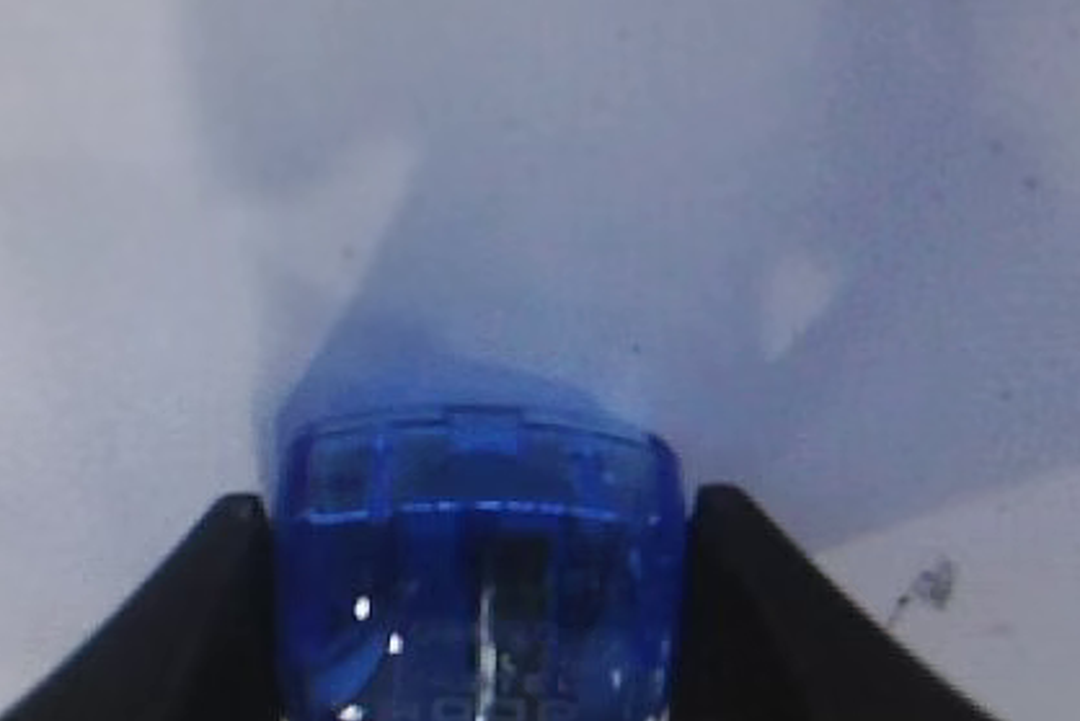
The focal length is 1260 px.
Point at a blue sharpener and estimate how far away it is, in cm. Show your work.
Pixel: (476, 606)
Endpoints: (276, 587), (673, 625)
Span in the image = √((673 - 276)² + (625 - 587)²) = 399 px
Actual span ≈ 3.5 cm
Distance from the camera = focal length · actual span / span in the image = 1260 · 3.5 / 399 = 11.1 cm
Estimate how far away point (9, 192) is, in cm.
11.5
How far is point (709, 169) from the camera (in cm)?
11.3
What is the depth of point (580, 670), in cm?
11.2
